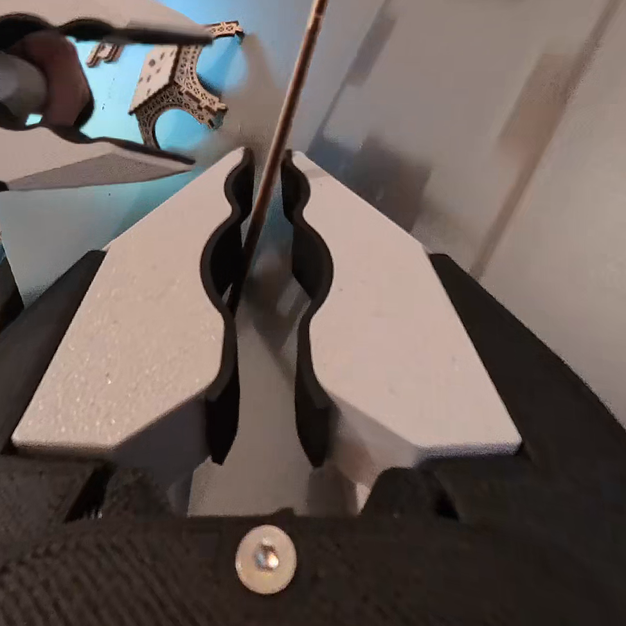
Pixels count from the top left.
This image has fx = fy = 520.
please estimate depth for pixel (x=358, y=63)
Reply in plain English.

The estimated depth of pixel (x=358, y=63) from the camera is 195mm.

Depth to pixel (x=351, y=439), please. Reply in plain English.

The z-distance from the camera to pixel (x=351, y=439) is 75mm.

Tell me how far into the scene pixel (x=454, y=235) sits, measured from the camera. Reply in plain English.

The depth at pixel (x=454, y=235) is 147mm.

